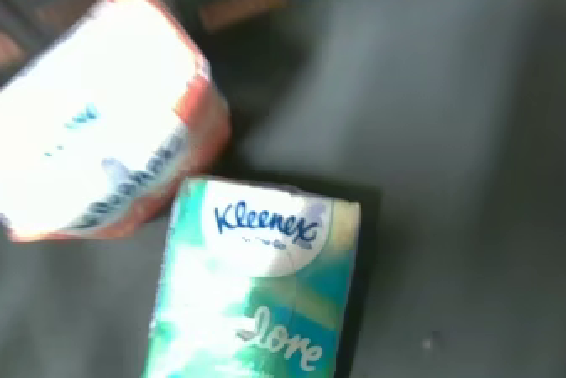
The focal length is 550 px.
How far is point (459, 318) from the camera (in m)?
0.18
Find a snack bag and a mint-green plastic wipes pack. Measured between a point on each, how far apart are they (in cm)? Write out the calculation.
Snack bag: at (76, 153), depth ≈ 11.1 cm
Mint-green plastic wipes pack: at (262, 241), depth ≈ 14.9 cm
Difference across the image ≈ 4.1 cm
Depth difference = 14.9 - 11.1 = 3.8 cm
Distance = √(difference across the image² + depth difference²) = √(4.1² + 3.8²) = 5.6 cm
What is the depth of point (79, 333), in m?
0.18
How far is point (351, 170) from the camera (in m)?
0.18
